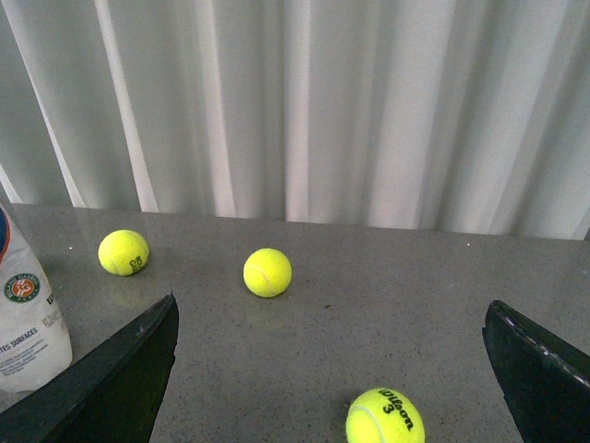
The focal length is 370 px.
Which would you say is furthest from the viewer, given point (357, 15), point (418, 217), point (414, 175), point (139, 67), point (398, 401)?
point (418, 217)

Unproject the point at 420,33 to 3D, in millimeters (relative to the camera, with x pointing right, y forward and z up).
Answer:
(182, 529, 279)

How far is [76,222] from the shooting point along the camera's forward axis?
69.9cm

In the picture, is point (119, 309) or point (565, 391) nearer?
point (565, 391)

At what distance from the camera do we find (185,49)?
589 mm

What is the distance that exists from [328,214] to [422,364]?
0.35 m

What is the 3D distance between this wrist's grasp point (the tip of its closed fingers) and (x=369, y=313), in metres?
0.42

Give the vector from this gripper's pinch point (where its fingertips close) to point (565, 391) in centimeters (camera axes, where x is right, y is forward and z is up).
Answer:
(4.5, -2.9, -1.0)

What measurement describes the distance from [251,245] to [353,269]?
7.24 inches

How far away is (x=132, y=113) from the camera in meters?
0.61

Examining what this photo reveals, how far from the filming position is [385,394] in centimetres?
32.4

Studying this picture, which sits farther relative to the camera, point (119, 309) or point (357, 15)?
point (357, 15)

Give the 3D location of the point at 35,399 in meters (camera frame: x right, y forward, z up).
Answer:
(-0.046, 0.064, -0.030)

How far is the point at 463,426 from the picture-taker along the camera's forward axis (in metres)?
0.36

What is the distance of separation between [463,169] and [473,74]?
16.4 cm

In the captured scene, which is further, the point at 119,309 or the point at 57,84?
the point at 57,84

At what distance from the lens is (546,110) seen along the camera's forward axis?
58.9 centimetres

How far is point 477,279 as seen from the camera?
569 millimetres

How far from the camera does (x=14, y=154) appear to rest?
725 millimetres

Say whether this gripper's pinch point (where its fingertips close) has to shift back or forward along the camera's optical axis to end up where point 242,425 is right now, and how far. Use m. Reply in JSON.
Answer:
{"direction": "forward", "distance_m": 0.258}

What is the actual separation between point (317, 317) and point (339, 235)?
21.8 centimetres

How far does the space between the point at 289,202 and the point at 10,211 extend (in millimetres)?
561

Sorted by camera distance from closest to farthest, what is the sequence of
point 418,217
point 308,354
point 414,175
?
point 308,354 < point 414,175 < point 418,217

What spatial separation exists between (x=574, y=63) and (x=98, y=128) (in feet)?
2.63

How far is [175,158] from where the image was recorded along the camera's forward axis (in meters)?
0.69

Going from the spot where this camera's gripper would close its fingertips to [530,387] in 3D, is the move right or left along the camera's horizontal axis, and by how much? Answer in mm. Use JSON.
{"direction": "right", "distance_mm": 44}

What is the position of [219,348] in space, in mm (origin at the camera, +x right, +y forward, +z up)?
(-91, 443, -148)
